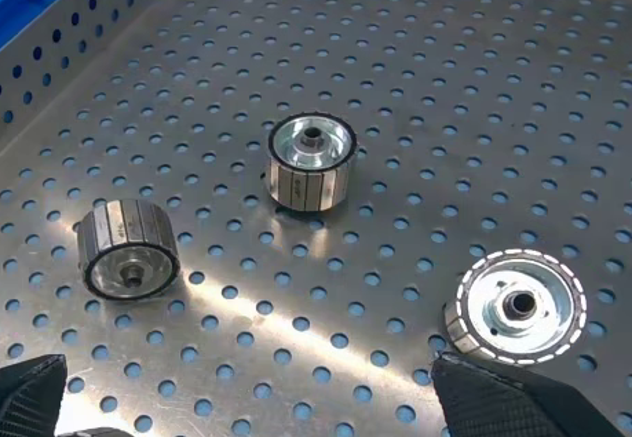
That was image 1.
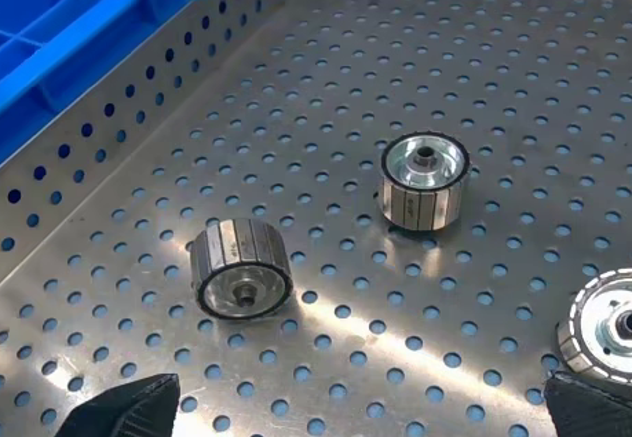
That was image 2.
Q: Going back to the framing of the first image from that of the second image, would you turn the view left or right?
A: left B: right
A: B
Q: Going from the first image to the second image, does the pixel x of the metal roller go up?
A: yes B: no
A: A
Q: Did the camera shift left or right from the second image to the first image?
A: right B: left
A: A
